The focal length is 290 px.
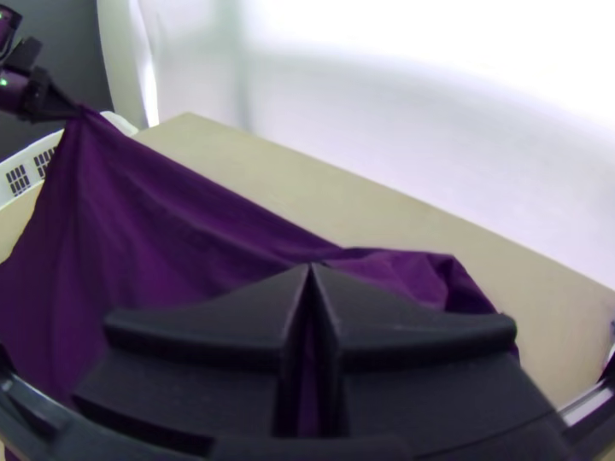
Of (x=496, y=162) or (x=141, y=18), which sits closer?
(x=496, y=162)

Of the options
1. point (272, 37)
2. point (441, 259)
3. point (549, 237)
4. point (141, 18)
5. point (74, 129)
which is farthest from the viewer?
point (141, 18)

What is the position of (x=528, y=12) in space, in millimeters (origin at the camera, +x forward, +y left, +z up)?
(201, -271, 254)

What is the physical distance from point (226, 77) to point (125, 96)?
78.3cm

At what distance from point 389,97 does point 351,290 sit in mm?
420

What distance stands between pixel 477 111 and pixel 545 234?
21.7cm

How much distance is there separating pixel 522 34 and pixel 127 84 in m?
1.31

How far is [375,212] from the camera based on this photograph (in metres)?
0.35

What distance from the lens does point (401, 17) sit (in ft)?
1.05

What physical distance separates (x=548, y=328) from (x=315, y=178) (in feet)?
1.15

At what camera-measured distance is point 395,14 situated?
0.32 meters

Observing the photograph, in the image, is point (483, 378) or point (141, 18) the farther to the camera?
point (141, 18)

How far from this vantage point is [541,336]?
0.20m

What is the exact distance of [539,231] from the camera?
1.134 feet

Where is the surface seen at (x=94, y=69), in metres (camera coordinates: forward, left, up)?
(1.037, 1.112, 0.781)

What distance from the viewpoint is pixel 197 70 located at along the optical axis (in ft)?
2.21

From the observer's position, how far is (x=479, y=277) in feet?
0.87

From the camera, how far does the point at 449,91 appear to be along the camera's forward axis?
0.34m

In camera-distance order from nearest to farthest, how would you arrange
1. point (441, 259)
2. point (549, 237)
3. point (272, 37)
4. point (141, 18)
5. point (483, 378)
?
point (483, 378) < point (441, 259) < point (549, 237) < point (272, 37) < point (141, 18)

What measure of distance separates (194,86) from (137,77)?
38.8cm

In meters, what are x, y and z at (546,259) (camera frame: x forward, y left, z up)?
(0.270, -0.289, -0.046)

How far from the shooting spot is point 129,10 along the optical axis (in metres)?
0.68

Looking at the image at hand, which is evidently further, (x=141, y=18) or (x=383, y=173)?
(x=141, y=18)
